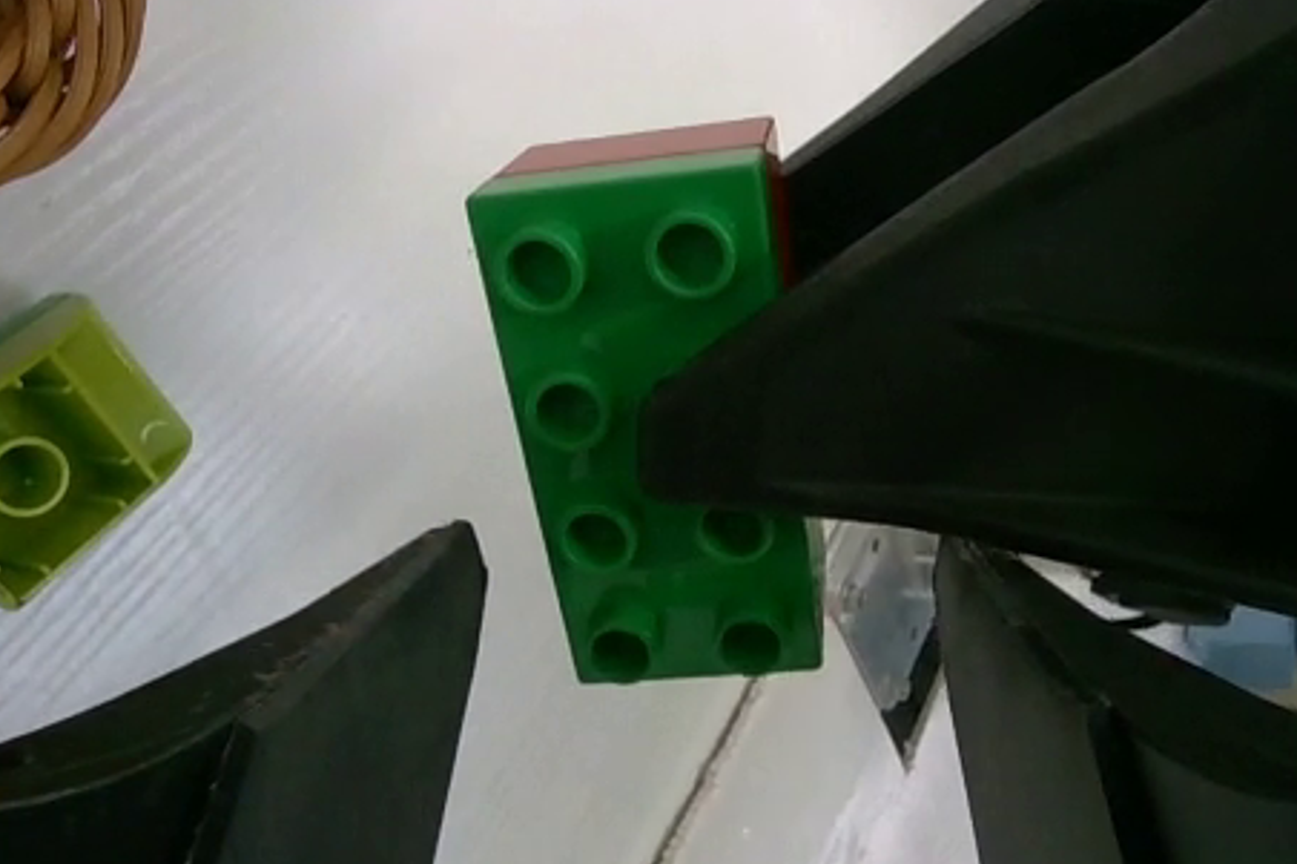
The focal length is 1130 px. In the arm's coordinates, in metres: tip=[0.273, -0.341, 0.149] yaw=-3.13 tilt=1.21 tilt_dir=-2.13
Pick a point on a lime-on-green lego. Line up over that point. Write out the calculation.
Lime-on-green lego: pixel (7, 463)
Spot straight below the gripper: (703, 554)
Error right in the image ≈ -0.036 m
Error up in the image ≈ 0.012 m
Image right, in the arm's axes = (cos(yaw), sin(yaw)) = (cos(-3.13), sin(-3.13)) = (-1.000, -0.012)
Image up, in the arm's axes = (-sin(yaw), cos(yaw)) = (0.012, -1.000)
Move = error right × image right + error up × image up = -0.036 × (-1.000, -0.012) + 0.012 × (0.012, -1.000) = (0.036, -0.012) m
New position = tip + move = (0.273, -0.341) + (0.036, -0.012) = (0.309, -0.353) m
Distance to move = √(0.036² + (-0.012)²) = 0.038 m
Lined up before moving (within 0.02 m)? 0.038 ≥ 0.02, so no
